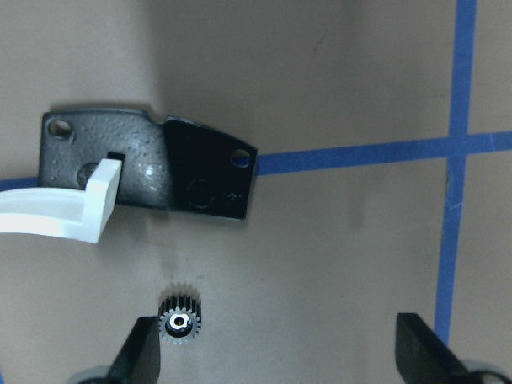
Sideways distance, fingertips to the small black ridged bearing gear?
Should be 4.7 cm left.
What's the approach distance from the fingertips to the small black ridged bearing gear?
4.8 cm ahead.
